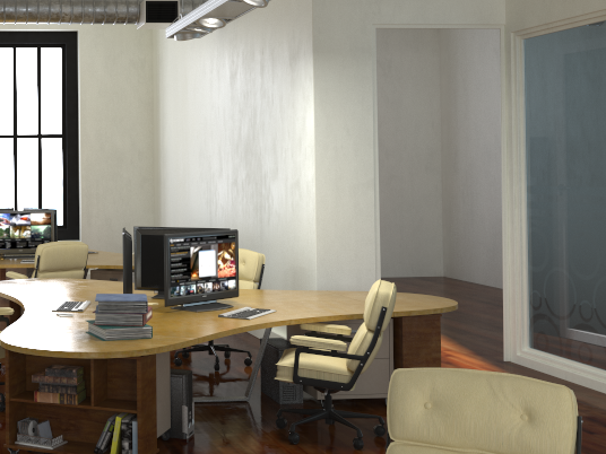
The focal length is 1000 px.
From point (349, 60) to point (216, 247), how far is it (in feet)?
8.60

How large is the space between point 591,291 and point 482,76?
7614 millimetres

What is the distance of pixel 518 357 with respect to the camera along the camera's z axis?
9.79m

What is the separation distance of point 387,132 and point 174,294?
403 inches

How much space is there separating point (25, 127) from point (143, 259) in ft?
51.4

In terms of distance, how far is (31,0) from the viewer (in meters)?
11.0

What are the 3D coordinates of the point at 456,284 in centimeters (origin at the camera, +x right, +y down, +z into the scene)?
(218, 83, 1627)

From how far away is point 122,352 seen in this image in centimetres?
556

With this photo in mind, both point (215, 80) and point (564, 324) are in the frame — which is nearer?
point (564, 324)

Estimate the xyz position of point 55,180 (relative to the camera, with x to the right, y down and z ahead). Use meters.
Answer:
(-5.67, -1.06, 23.07)

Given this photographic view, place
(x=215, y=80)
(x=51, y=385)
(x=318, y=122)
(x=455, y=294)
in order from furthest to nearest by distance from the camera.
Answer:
(x=455, y=294)
(x=215, y=80)
(x=318, y=122)
(x=51, y=385)

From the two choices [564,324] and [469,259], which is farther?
[469,259]

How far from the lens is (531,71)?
375 inches

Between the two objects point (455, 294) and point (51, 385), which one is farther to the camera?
point (455, 294)

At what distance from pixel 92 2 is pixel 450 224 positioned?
25.8 feet

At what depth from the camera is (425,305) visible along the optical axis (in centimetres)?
787

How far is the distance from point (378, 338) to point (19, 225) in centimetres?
590

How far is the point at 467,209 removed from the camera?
1657 cm

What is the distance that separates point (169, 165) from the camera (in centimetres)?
1466

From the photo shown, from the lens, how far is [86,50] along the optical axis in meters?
15.2

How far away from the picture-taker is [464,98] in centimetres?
1652

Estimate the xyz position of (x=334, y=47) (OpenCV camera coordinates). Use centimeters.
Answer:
(27, -159, 920)

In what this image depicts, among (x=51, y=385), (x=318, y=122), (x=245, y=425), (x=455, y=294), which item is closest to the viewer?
(x=51, y=385)
